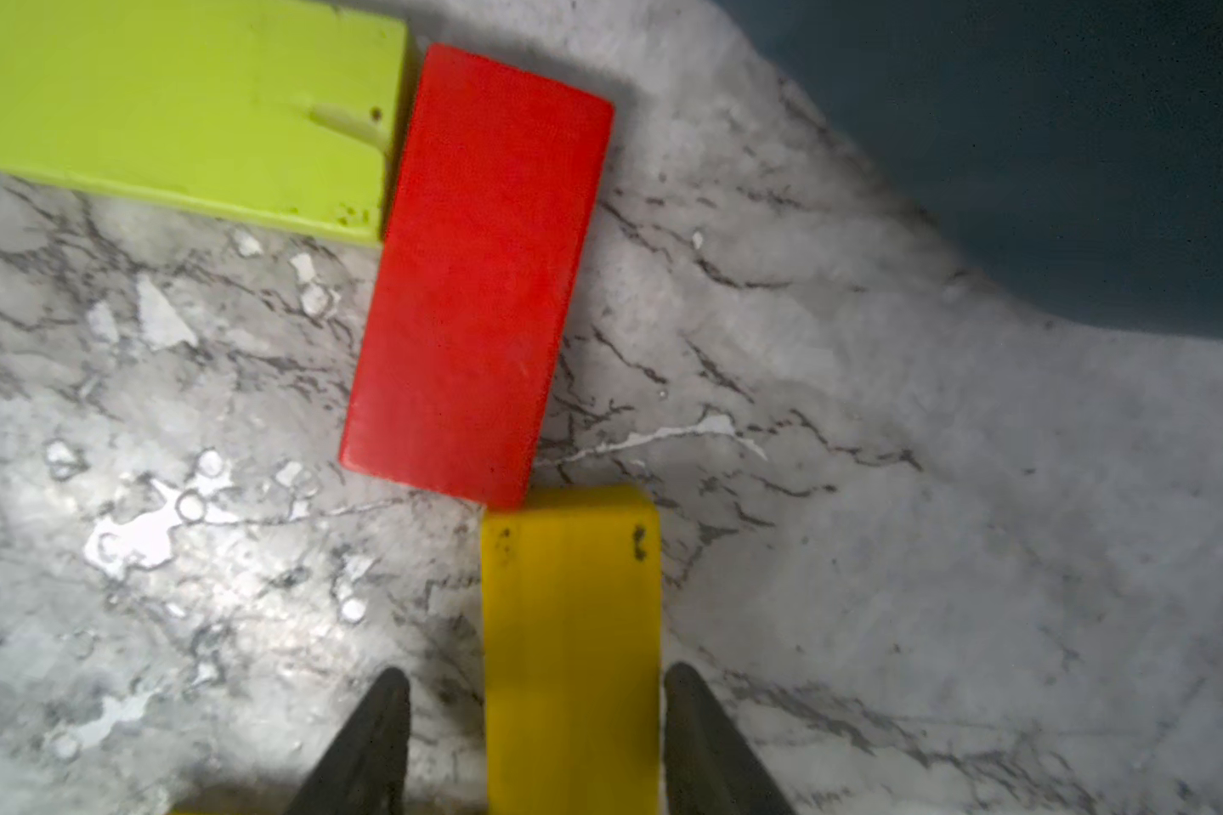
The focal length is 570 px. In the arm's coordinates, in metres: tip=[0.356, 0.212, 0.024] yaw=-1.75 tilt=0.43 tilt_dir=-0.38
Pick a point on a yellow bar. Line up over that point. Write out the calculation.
Yellow bar: pixel (569, 591)
Spot straight below the gripper: (542, 706)
Error right in the picture ≈ 0.004 m
Error up in the picture ≈ 0.019 m
Picture right, in the arm's axes = (cos(yaw), sin(yaw)) = (cos(-1.75), sin(-1.75)) = (-0.178, -0.984)
Picture up, in the arm's axes = (-sin(yaw), cos(yaw)) = (0.984, -0.178)
Move = error right * picture right + error up * picture up = 0.004 * (-0.178, -0.984) + 0.019 * (0.984, -0.178) = (0.018, -0.007) m
New position = tip + move = (0.356, 0.212) + (0.018, -0.007) = (0.374, 0.205) m
Distance to move = sqrt(0.018^2 + (-0.007)^2) = 0.019 m
Lined up before moving (within 0.02 m)? 0.019 < 0.02, so yes
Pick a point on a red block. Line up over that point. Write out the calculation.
Red block: pixel (478, 274)
Spot straight below the gripper: (542, 706)
Error right in the picture ≈ -0.010 m
Error up in the picture ≈ 0.066 m
Picture right, in the arm's axes = (cos(yaw), sin(yaw)) = (cos(-1.75), sin(-1.75)) = (-0.178, -0.984)
Picture up, in the arm's axes = (-sin(yaw), cos(yaw)) = (0.984, -0.178)
Move = error right * picture right + error up * picture up = -0.010 * (-0.178, -0.984) + 0.066 * (0.984, -0.178) = (0.067, -0.002) m
New position = tip + move = (0.356, 0.212) + (0.067, -0.002) = (0.423, 0.210) m
Distance to move = sqrt(0.067^2 + (-0.002)^2) = 0.067 m
Lined up before moving (within 0.02 m)? 0.067 >= 0.02, so no
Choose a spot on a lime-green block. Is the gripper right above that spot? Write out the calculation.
Lime-green block: pixel (176, 87)
Spot straight below the gripper: (542, 706)
Error right in the picture ≈ -0.054 m
Error up in the picture ≈ 0.091 m
Picture right, in the arm's axes = (cos(yaw), sin(yaw)) = (cos(-1.75), sin(-1.75)) = (-0.178, -0.984)
Picture up, in the arm's axes = (-sin(yaw), cos(yaw)) = (0.984, -0.178)
Move = error right * picture right + error up * picture up = -0.054 * (-0.178, -0.984) + 0.091 * (0.984, -0.178) = (0.099, 0.037) m
New position = tip + move = (0.356, 0.212) + (0.099, 0.037) = (0.455, 0.249) m
Distance to move = sqrt(0.099^2 + 0.037^2) = 0.106 m
Lined up (within 0.02 m)? 0.106 >= 0.02, so no
